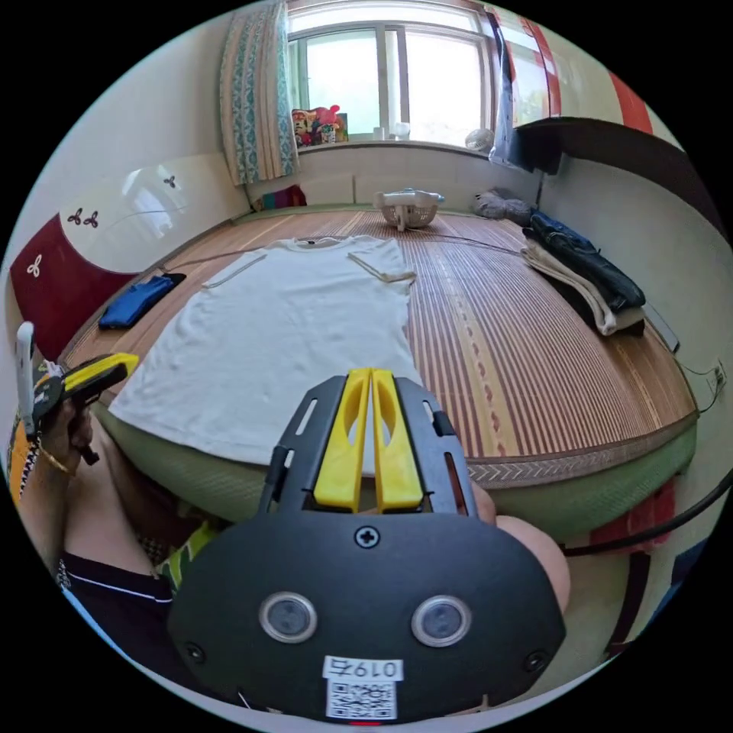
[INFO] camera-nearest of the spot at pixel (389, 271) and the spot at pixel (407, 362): The spot at pixel (407, 362).
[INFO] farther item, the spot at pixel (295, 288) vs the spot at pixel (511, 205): The spot at pixel (511, 205).
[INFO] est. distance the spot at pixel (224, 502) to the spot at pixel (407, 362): 439 millimeters.
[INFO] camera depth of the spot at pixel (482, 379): 370 millimeters.
